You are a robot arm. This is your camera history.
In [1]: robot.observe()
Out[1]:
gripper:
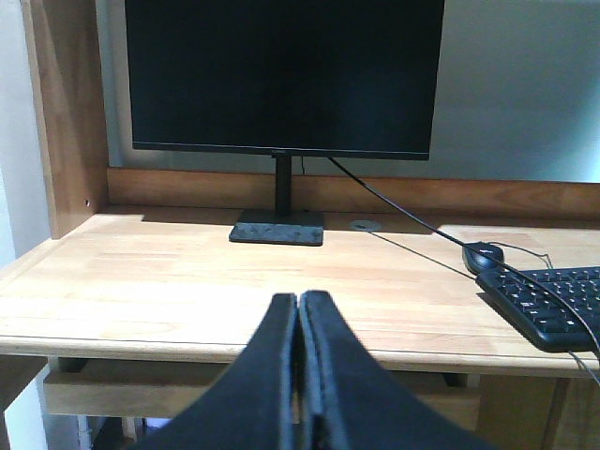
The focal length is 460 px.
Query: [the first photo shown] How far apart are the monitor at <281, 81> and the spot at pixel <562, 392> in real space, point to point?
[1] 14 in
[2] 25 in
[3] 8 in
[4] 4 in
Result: 2
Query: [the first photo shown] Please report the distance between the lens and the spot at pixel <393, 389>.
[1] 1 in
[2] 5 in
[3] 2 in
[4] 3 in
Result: 4
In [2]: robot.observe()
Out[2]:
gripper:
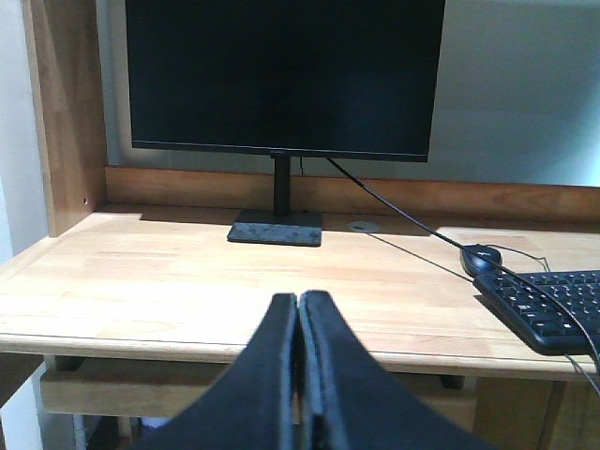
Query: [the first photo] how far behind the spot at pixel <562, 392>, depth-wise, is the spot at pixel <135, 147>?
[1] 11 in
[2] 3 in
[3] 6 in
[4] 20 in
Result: 1
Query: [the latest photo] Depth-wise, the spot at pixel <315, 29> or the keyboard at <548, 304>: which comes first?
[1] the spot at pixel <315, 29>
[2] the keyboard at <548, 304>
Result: 2
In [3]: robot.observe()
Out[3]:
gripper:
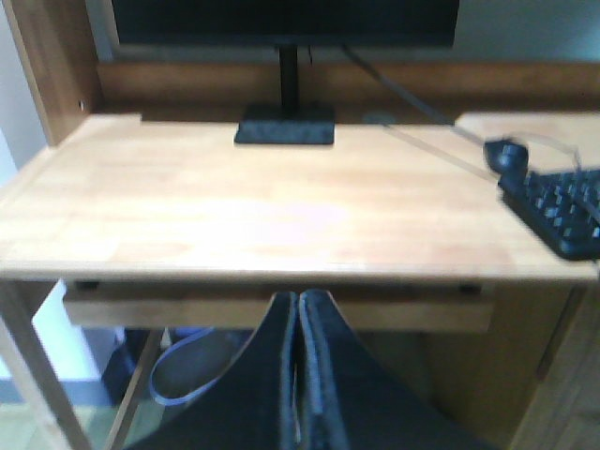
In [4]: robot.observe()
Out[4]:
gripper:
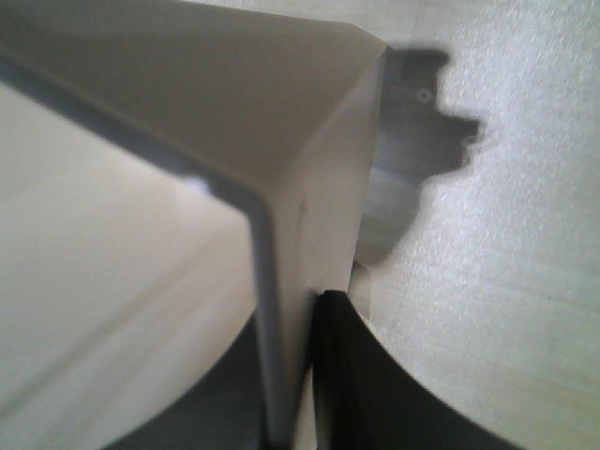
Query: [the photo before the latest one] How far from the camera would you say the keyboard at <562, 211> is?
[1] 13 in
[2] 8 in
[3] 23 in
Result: 3
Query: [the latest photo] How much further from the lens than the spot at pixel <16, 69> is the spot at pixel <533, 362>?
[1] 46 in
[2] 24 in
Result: 2
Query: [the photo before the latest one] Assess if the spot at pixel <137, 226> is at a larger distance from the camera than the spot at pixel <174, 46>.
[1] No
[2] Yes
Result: 1
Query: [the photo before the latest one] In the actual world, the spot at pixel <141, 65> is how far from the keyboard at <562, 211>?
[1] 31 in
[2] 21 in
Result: 1
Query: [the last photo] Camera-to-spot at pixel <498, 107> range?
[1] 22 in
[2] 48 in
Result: 1
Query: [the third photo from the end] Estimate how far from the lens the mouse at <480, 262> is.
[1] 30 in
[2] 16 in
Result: 1
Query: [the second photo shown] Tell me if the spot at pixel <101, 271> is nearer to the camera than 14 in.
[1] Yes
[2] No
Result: 2
